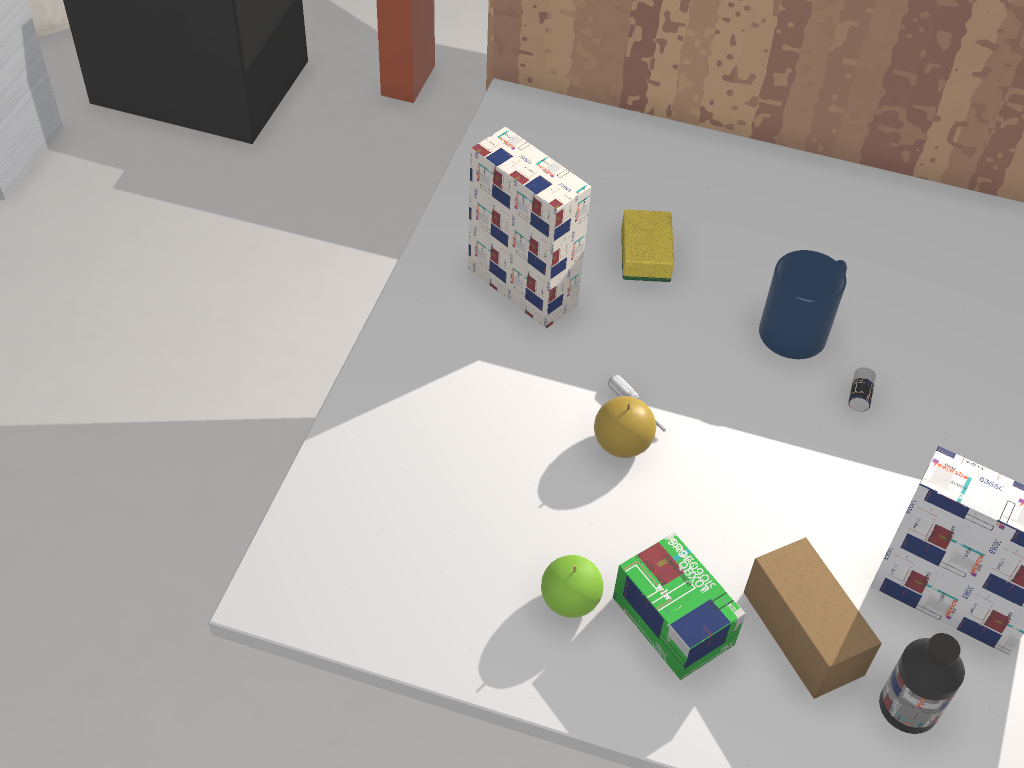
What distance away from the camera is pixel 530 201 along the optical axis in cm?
156.3

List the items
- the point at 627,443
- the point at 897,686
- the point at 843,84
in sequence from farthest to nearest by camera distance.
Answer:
the point at 843,84 → the point at 627,443 → the point at 897,686

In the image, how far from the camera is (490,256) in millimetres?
1696

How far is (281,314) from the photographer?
9.232 ft

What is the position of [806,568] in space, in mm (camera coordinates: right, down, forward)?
(307, 192, 1404)

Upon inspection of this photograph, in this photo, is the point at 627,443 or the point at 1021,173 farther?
the point at 1021,173

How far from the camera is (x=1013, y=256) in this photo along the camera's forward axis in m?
1.808

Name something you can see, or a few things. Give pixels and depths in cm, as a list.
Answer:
- mug (799,317): 162.1 cm
- box (678,605): 137.4 cm

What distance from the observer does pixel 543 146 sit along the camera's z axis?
1.910m

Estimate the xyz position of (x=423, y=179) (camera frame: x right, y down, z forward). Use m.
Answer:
(-0.203, -0.469, 3.089)

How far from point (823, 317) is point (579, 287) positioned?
0.302 meters

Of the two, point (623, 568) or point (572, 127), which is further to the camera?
point (572, 127)

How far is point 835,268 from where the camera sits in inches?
64.67

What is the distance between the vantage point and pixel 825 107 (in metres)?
1.860

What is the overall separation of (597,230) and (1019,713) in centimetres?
80.0

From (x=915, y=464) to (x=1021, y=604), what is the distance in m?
0.259

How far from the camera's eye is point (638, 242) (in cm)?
174.7

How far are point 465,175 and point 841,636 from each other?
33.23 inches
